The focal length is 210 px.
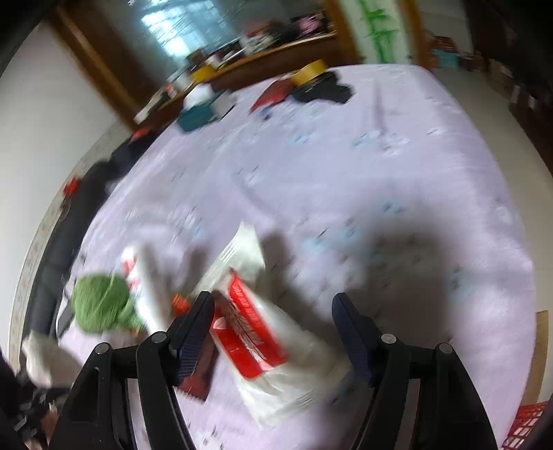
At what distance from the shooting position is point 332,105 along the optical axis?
27.4 centimetres

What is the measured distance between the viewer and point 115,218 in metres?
0.410

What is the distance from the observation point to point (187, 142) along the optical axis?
443 mm

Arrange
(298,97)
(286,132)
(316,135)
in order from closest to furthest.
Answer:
(316,135) → (286,132) → (298,97)

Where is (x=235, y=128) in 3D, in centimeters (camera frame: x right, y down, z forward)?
(-7.0, -20.8, 35.9)

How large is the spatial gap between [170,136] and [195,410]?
70.2cm

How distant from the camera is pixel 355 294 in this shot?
0.420ft

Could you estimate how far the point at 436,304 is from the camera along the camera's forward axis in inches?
3.85

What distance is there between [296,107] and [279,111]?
0.033 m

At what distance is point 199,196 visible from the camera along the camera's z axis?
27.3cm

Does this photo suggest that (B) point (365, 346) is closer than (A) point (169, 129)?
Yes

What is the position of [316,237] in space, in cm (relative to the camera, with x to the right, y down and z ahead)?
(3.4, -0.1, 16.4)

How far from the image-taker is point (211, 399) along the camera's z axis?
0.122 m

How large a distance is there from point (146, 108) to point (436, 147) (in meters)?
1.297

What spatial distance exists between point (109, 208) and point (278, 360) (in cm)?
64.3

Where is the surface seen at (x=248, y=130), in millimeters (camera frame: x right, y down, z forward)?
(-42, -185, 329)

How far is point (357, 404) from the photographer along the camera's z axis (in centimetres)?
8.8

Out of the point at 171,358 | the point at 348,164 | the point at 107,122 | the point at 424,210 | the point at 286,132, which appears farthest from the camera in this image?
the point at 107,122

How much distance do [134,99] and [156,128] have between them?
0.291 meters

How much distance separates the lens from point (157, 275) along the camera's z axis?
154mm

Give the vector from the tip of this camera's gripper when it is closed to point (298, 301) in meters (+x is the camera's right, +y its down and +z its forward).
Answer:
(0.017, 0.007, 0.013)

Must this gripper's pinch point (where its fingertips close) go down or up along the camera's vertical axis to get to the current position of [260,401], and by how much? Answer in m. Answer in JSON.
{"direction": "down", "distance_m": 0.056}

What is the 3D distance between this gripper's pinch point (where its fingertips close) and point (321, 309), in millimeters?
33

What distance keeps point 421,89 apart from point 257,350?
419 mm

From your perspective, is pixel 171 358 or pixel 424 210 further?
pixel 424 210

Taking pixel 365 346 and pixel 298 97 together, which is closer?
pixel 365 346

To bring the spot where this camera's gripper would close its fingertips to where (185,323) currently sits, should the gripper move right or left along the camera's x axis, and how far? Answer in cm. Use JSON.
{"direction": "left", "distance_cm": 4.0}
